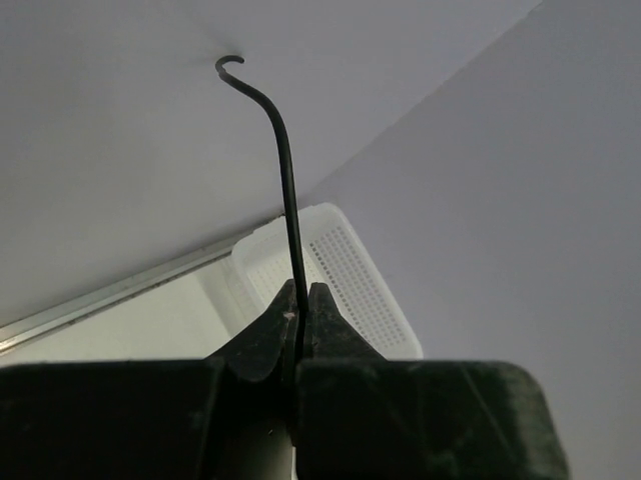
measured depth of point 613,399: 550 mm
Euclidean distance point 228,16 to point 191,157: 150 mm
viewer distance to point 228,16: 190 mm
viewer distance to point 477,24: 397 mm
